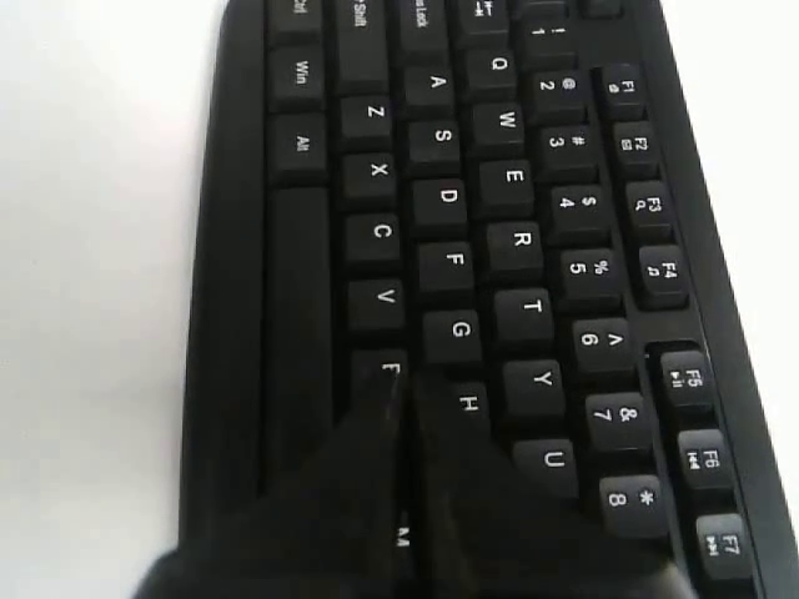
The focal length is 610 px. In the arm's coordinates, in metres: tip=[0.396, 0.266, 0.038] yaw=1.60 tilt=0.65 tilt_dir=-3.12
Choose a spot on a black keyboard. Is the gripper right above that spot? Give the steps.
Black keyboard: pixel (456, 186)
Spot straight below the gripper: (400, 449)
Offset right in the picture ≈ 0.014 m
Offset up in the picture ≈ 0.071 m
Picture right, in the arm's axes = (cos(yaw), sin(yaw)) = (cos(1.60), sin(1.60)) = (-0.029, 1.000)
Picture up, in the arm's axes = (-sin(yaw), cos(yaw)) = (-1.000, -0.029)
Move = offset right × picture right + offset up × picture up = 0.014 × (-0.029, 1.000) + 0.071 × (-1.000, -0.029) = (-0.071, 0.012) m
Target = tip + move = (0.396, 0.266) + (-0.071, 0.012) = (0.325, 0.278) m
Distance to move = √((-0.071)² + 0.012²) = 0.072 m
Lined up (within 0.02 m)? 0.072 ≥ 0.02, so no
